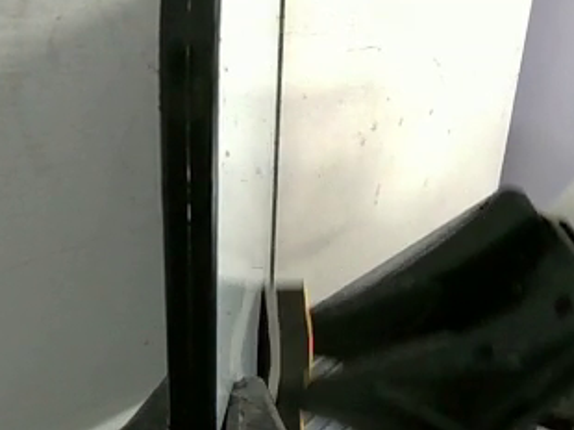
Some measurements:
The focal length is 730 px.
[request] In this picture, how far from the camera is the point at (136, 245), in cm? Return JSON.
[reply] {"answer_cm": 30.3}
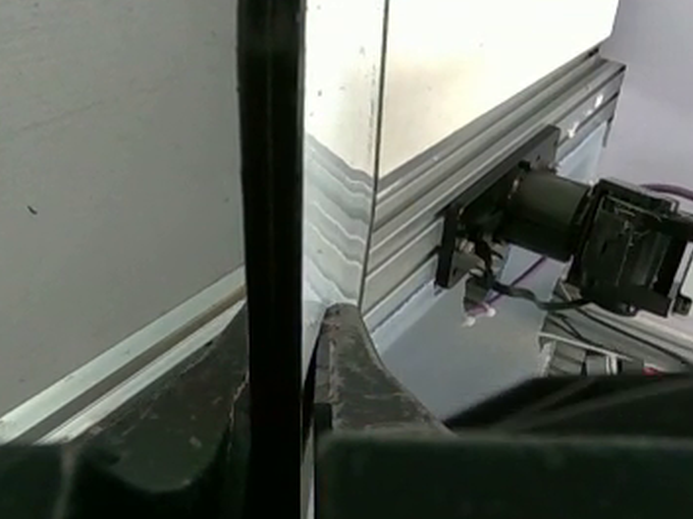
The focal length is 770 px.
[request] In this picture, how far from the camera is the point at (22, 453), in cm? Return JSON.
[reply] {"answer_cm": 3.4}
